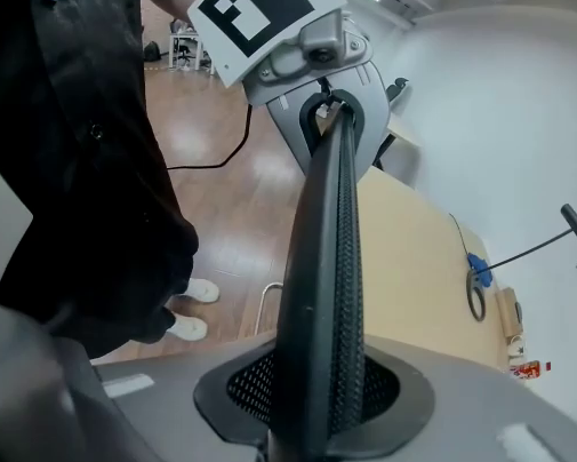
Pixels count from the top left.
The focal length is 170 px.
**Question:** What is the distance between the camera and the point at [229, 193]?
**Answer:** It's roughly 1.30 metres from the lens.

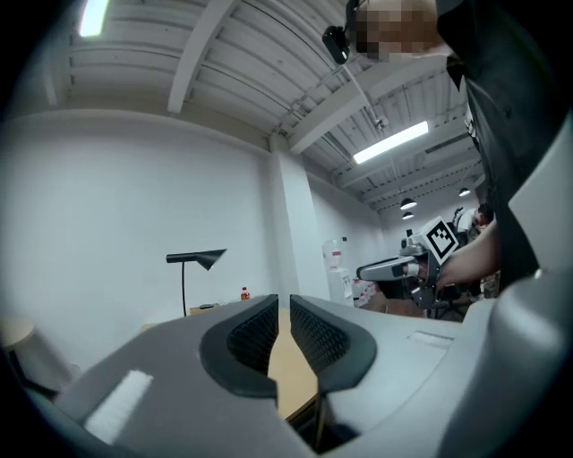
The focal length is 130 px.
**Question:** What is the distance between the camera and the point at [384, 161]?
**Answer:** It's roughly 2.56 metres from the lens.

